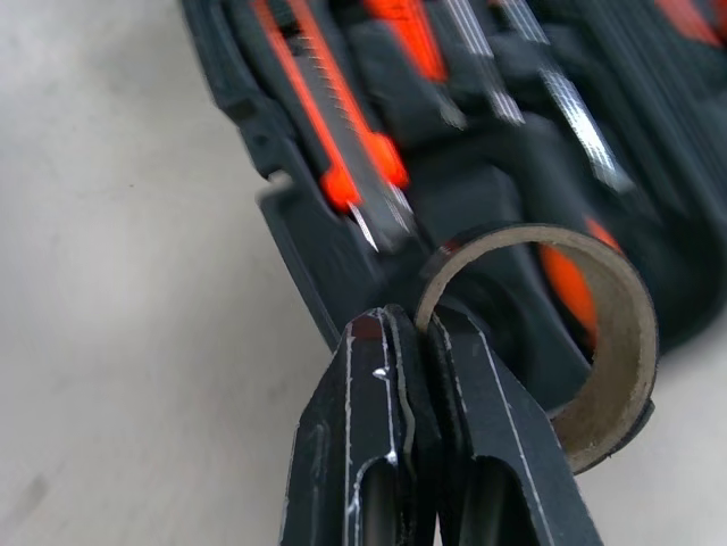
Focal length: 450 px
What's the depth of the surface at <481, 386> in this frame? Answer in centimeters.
About 6.5 cm from the camera.
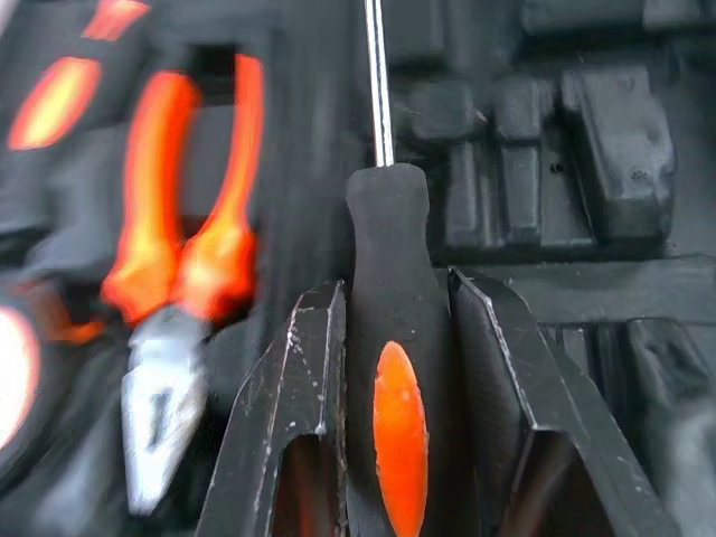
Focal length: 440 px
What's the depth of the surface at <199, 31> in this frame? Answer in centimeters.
About 16.3 cm from the camera.
